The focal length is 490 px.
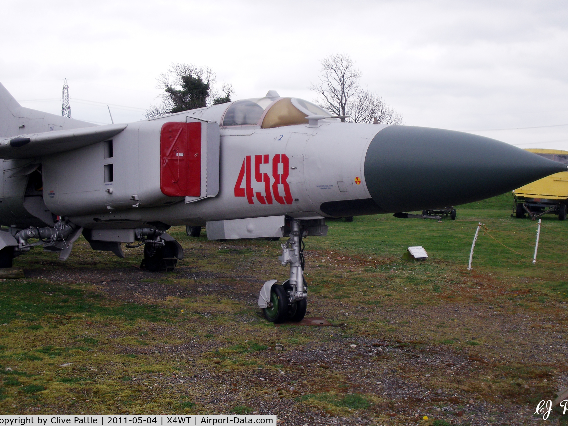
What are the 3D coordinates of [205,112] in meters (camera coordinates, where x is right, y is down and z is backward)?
(-1.19, -1.52, -7.43)

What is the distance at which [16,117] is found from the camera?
35.7ft

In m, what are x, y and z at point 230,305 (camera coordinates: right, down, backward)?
(-0.84, 1.45, -7.69)

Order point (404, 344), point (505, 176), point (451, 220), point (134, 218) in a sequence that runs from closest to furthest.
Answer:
point (505, 176)
point (404, 344)
point (134, 218)
point (451, 220)

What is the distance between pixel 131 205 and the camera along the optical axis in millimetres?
7595

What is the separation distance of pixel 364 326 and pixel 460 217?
76.3ft

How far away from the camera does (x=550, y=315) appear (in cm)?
729

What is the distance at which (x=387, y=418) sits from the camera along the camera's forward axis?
3806mm

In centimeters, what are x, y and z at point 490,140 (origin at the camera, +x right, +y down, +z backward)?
(211, -74, -503)

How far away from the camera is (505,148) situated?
4.86 m

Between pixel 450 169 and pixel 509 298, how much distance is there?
4.60 m

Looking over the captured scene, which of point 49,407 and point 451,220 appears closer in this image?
point 49,407

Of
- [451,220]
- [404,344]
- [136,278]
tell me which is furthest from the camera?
[451,220]

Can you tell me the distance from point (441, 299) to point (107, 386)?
5991 millimetres

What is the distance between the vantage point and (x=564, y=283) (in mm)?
9631

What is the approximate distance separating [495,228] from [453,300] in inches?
537

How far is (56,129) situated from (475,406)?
969 cm

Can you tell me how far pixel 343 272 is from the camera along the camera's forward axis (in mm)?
11015

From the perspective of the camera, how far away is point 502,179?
4742 millimetres

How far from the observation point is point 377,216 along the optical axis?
29.2 metres

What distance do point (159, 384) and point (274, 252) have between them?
9.83m

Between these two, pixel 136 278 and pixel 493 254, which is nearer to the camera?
pixel 136 278
